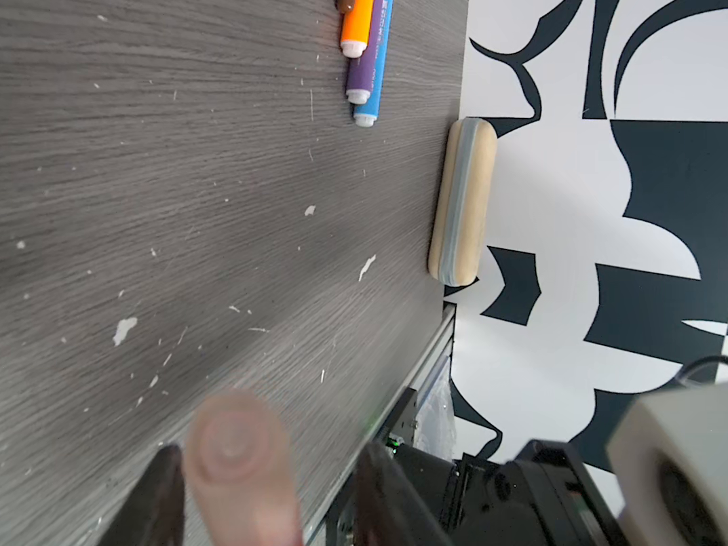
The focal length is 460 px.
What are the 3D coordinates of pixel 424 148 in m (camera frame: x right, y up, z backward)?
(0.056, 0.118, -0.467)

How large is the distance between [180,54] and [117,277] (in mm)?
80

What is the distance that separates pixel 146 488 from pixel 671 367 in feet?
2.280

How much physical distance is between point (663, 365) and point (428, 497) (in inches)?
15.38

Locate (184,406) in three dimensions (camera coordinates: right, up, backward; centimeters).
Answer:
(-7.8, -5.4, -19.2)

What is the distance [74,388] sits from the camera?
13.8 centimetres

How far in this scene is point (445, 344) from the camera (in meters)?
0.694

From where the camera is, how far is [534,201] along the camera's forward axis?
0.649 metres

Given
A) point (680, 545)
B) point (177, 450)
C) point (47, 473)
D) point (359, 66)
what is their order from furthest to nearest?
point (359, 66) → point (47, 473) → point (680, 545) → point (177, 450)

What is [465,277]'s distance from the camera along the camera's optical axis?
54.1cm

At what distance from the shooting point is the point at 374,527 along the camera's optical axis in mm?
89

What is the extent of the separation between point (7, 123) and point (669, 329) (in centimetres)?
70.2

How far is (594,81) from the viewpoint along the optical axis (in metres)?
0.588

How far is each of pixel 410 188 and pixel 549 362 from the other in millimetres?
371

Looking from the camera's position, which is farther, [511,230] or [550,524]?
[511,230]

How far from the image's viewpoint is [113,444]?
6.24 inches

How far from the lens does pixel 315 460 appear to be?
33.6 centimetres

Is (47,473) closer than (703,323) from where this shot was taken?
Yes

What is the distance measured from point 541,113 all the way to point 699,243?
214mm

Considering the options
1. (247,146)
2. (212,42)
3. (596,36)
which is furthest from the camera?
(596,36)

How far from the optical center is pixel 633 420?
113 millimetres

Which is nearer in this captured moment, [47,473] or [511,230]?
[47,473]

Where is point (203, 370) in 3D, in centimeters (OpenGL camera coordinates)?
(-7.3, -4.1, -20.1)
